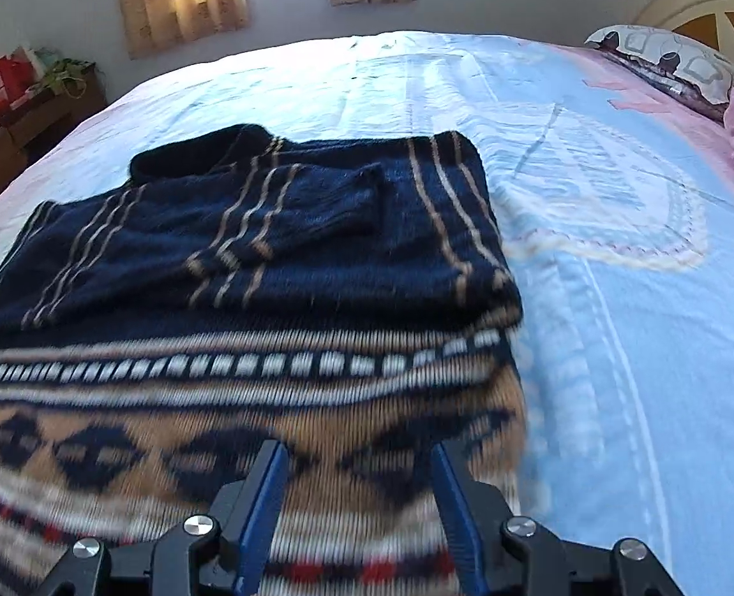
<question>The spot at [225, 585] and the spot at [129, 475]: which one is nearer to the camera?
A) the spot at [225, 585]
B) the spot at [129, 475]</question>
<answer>A</answer>
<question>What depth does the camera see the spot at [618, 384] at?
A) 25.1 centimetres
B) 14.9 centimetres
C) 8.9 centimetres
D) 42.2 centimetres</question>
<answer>B</answer>
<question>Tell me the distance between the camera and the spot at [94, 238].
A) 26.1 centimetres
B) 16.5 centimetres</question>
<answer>A</answer>
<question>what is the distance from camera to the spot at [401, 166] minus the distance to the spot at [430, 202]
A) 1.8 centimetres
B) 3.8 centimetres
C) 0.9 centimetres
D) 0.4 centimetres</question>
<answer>B</answer>
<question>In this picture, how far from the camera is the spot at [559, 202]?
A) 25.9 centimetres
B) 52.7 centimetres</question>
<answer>A</answer>
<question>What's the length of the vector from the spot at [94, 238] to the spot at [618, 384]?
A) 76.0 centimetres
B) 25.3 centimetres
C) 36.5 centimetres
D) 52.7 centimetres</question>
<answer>C</answer>
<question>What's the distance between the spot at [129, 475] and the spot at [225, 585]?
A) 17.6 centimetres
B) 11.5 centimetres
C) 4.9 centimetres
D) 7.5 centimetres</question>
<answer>B</answer>
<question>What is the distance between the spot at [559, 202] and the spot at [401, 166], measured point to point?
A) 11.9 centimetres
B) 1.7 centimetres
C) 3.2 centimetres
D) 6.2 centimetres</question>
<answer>A</answer>
